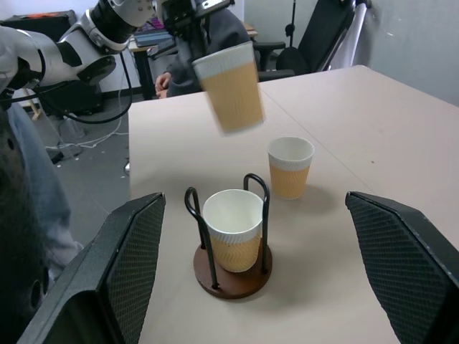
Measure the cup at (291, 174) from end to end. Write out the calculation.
Real size ~ 9.9 cm
Edge pixels: (291, 137), (291, 198)
Size in the image = 198 - 137 = 61 px
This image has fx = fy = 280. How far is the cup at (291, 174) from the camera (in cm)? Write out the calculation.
Distance = focal length * real size / size in the image = 280 * 9.9 / 61 = 45.4 cm
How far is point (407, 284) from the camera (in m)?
0.071
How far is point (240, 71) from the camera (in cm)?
31.0
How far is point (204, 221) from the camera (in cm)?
28.9
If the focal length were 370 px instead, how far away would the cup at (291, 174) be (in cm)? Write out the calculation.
Distance = focal length * real size / size in the image = 370 * 9.9 / 61 = 60.0 cm
